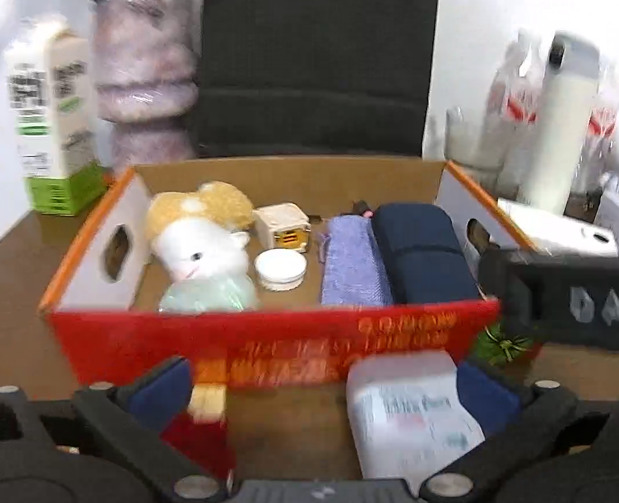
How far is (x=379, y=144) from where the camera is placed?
465mm

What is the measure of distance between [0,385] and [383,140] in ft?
1.430

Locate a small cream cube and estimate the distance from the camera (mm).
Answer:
[284, 226], 380 mm

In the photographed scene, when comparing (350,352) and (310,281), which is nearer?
(350,352)

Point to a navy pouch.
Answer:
[422,255]

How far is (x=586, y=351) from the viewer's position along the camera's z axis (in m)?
0.296

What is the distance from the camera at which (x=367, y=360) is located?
23.7 centimetres

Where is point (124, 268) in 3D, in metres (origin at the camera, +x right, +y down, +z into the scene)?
(-0.151, 0.013, 0.331)

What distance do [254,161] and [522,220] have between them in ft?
0.944

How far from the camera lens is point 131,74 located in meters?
0.423

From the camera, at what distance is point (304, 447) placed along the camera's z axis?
0.764ft

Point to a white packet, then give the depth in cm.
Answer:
(411, 417), 20.2 cm

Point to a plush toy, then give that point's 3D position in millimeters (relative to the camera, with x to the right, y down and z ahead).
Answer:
(202, 243), at (-83, -6, 329)

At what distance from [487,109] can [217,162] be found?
370 millimetres

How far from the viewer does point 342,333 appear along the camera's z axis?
23.9cm

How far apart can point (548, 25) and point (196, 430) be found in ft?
2.010

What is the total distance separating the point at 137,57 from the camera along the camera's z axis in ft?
1.361

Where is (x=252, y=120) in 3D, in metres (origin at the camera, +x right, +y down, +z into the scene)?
(-0.063, -0.145, 0.463)

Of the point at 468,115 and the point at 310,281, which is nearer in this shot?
the point at 310,281

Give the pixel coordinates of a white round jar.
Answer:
(279,270)

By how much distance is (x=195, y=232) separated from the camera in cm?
33.8

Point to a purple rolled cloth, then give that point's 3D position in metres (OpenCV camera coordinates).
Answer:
(353, 266), at (0.036, 0.013, 0.354)
